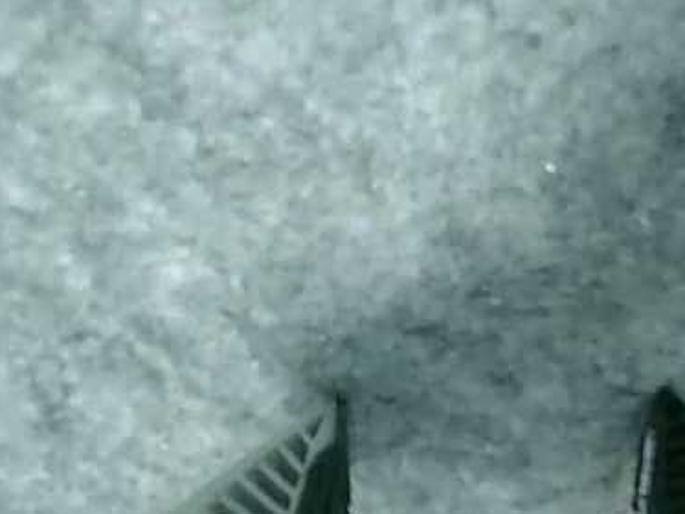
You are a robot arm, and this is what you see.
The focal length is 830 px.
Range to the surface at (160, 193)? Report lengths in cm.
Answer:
10.6 cm
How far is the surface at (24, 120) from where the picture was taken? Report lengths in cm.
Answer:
10.6 cm
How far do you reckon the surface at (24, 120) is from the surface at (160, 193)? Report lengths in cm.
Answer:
1.8 cm
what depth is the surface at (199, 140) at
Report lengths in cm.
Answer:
10.2 cm
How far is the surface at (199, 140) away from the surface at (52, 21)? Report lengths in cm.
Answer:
2.0 cm
